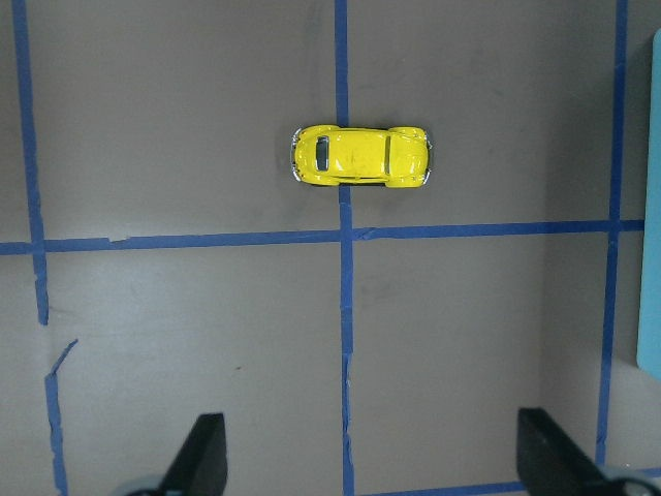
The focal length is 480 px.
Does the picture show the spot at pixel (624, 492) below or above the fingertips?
below
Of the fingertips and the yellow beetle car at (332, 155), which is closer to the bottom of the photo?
the fingertips
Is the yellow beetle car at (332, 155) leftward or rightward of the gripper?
left
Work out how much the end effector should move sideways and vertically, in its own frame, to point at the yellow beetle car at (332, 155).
1.3 cm left, 10.9 cm up
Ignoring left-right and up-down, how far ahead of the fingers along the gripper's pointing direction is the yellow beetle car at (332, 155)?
approximately 21.2 cm
